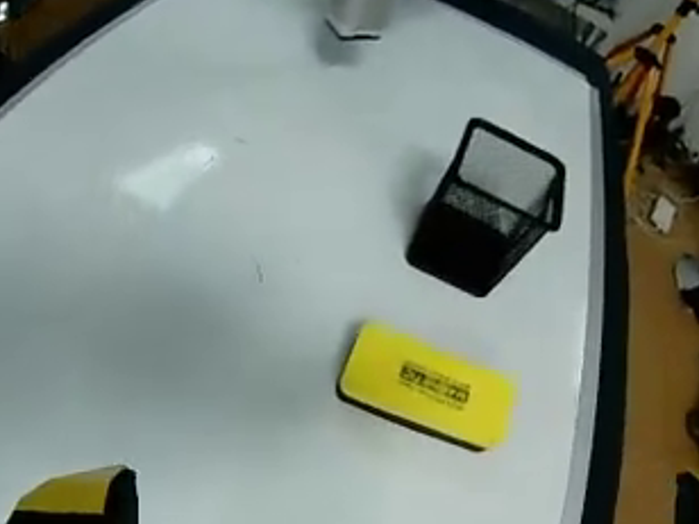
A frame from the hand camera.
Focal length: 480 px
### depth of the yellow eraser
Report lengths in inches. Round it. Format: JSON
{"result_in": 11}

### Length of the yellow eraser (inches)? Round it. Format: JSON
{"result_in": 4}

